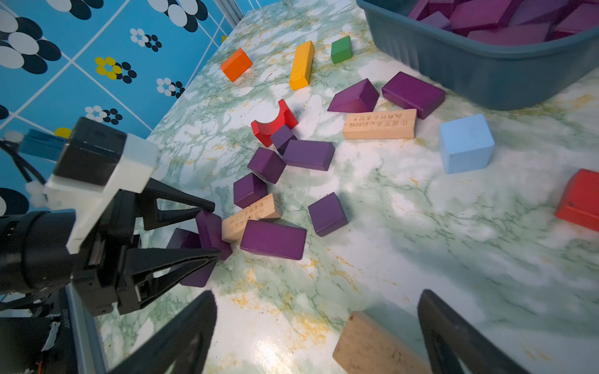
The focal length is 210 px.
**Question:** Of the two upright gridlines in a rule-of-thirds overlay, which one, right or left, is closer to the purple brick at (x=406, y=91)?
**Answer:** right

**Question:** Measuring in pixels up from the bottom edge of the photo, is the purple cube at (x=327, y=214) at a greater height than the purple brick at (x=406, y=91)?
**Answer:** no

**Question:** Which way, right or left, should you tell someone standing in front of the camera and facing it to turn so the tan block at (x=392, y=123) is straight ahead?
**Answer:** left

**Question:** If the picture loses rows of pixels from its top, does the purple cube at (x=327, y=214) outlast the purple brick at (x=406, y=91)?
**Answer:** yes

